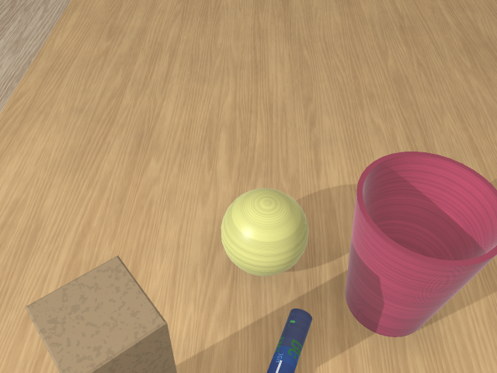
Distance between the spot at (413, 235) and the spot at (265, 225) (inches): 3.8 inches
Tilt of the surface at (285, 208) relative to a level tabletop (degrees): 23°
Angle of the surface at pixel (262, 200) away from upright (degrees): 82°
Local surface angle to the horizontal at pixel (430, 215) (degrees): 83°
